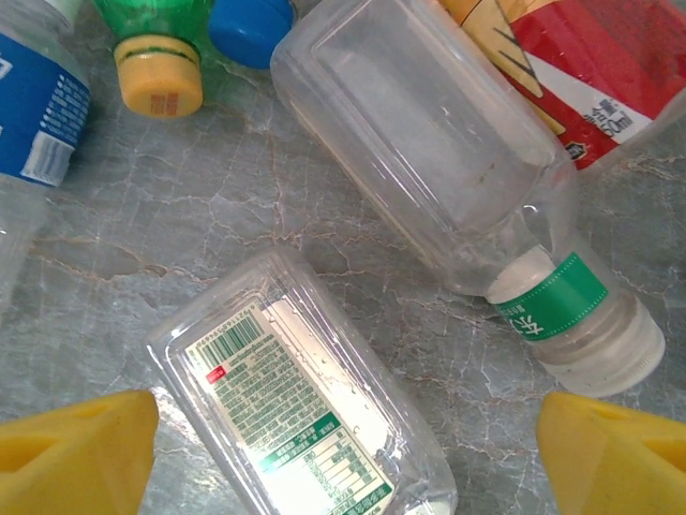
Could you check if the bluish white-capped bottle located at (44, 85) is to the left or right of the green bottle located at (155, 54) in this image?
Left
Would the gripper fingertips overshoot the bluish white-capped bottle located at (44, 85) given a forward move of 3 inches?
No
